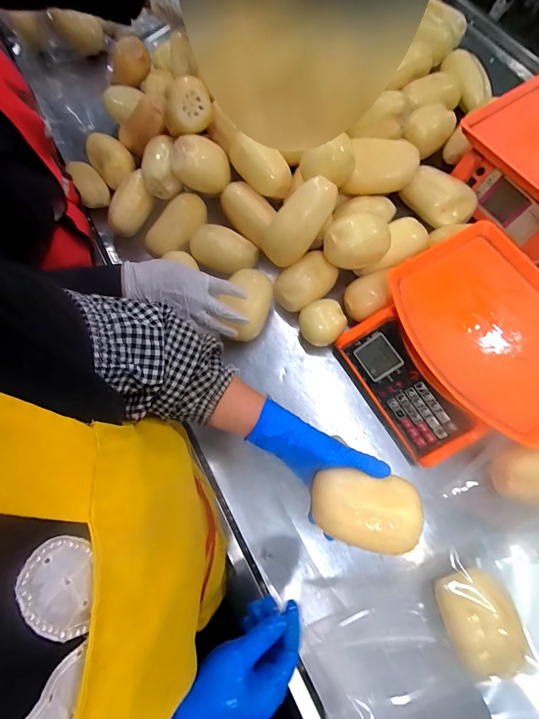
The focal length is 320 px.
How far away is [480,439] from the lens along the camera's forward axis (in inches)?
17.61

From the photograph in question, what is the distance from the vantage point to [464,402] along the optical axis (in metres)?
0.432

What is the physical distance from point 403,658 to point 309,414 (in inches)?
12.90

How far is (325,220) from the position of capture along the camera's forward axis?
0.520 metres

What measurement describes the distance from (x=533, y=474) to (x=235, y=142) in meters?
0.678

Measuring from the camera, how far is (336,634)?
42.6 cm

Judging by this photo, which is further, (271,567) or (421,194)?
(421,194)

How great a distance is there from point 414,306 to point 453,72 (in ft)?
1.879

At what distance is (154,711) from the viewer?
201 millimetres

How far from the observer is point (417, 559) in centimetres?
45.1

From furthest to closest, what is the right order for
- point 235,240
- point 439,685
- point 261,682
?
point 235,240 → point 439,685 → point 261,682

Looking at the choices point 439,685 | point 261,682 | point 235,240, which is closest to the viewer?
point 261,682

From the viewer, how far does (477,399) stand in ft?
1.410

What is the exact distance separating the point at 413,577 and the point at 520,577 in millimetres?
153

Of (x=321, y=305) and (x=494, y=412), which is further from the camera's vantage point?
(x=321, y=305)

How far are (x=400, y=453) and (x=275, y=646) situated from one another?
1.004 ft

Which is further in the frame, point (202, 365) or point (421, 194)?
point (421, 194)

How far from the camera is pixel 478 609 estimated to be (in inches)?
15.18

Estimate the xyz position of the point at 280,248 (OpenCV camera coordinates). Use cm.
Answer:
(1.8, -18.6, 53.0)

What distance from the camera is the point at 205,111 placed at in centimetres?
54.8

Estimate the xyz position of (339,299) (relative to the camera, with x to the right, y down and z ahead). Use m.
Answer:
(0.131, -0.112, 0.595)

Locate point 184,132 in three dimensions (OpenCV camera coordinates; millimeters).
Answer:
(-149, -399, 553)

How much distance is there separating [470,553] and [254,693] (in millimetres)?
331
